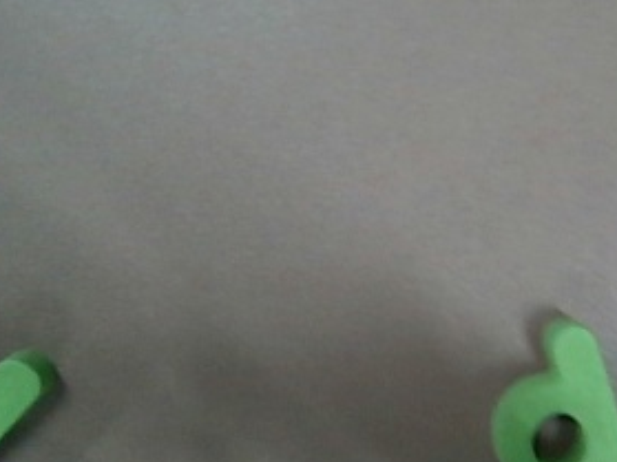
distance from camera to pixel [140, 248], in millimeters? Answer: 164 millimeters
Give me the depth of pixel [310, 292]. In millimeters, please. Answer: 163 millimeters
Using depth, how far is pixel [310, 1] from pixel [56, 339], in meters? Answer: 0.077 meters
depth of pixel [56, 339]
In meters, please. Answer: 0.166 meters
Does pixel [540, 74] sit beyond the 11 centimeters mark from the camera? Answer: yes
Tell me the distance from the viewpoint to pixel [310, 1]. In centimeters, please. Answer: 15.8 centimeters
